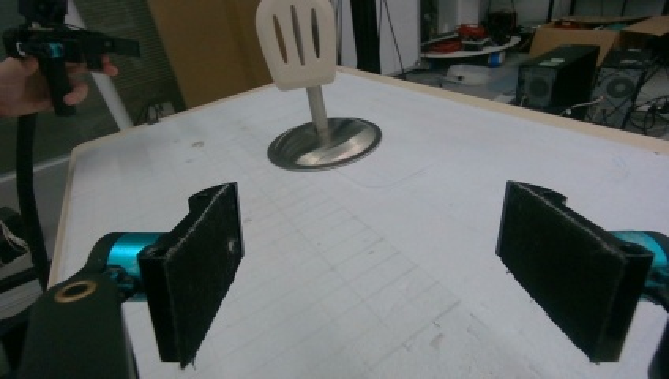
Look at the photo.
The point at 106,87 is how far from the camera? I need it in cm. 205cm
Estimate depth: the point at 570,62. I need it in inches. 56in
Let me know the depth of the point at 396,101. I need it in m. 0.52m
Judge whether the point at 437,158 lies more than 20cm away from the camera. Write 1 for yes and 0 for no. 1
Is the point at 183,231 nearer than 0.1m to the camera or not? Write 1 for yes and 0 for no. 1
